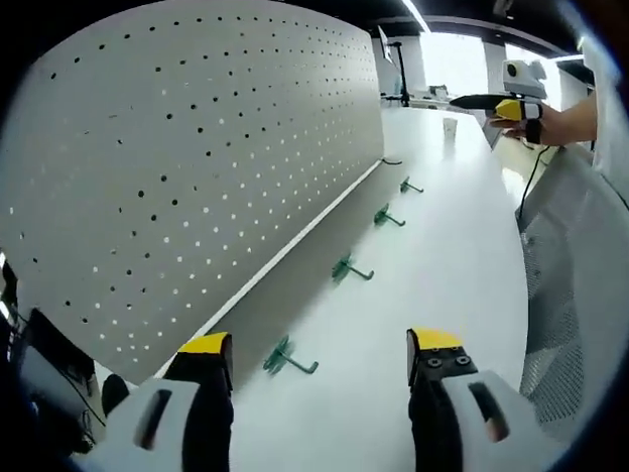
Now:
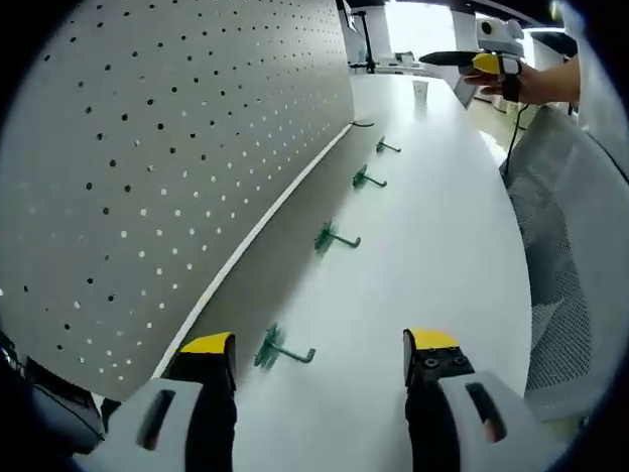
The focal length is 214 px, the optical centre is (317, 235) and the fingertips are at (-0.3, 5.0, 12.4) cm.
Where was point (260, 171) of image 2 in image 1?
[291, 202]
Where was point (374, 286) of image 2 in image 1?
[380, 316]
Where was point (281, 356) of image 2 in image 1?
[288, 365]
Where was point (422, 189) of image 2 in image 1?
[438, 230]
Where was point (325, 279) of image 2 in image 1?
[337, 306]
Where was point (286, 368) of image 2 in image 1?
[292, 376]
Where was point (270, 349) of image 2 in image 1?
[279, 357]
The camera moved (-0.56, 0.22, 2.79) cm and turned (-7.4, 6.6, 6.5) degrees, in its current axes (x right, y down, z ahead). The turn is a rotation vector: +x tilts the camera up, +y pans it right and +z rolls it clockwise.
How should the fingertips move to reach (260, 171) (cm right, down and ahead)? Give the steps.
In image 1: (291, 202)
Lens distortion: small
Without the rotation = (291, 202) rotated by (7.4, -6.6, -6.5) degrees = (259, 177)
Disparity in y = 177 - 171 = 6 px, too small to triangulate
Depth: about 25.8 cm
Right of the camera: about -7.3 cm
Down from the camera: about -8.1 cm
Offset = (right, down, depth) - fingertips = (-7.3, -8.1, 25.8) - (-0.3, 5.0, 12.4) = (-7.0, -13.1, 13.4) cm
Between the fingers? no
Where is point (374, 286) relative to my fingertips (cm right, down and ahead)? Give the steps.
In image 1: (380, 316)
Lens distortion: too large to triangulate
Depth: about 19.8 cm
Right of the camera: about 5.5 cm
Down from the camera: about 5.0 cm
Offset = (right, down, depth) - fingertips = (5.5, 5.0, 19.8) - (-0.3, 5.0, 12.4) = (5.8, 0.0, 7.4) cm
Between the fingers? no
